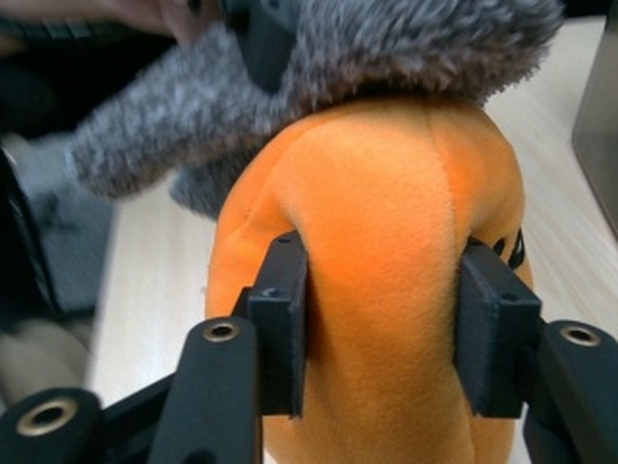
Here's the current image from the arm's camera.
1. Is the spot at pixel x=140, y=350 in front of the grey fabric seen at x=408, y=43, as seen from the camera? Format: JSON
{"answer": false}
